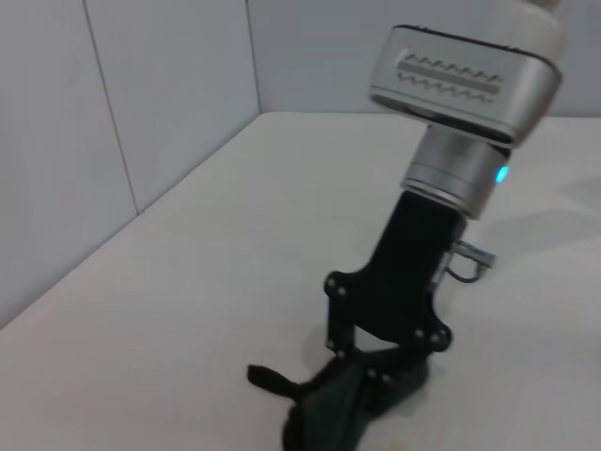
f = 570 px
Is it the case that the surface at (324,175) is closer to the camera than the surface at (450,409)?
no
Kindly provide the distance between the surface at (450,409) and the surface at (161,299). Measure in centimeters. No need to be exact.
28 cm
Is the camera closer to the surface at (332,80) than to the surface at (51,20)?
no
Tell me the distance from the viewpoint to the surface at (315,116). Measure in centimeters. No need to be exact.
96 cm
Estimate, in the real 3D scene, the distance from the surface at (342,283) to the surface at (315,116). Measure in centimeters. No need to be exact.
61 cm
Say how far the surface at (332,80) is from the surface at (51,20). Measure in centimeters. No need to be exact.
49 cm
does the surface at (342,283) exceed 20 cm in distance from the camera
yes
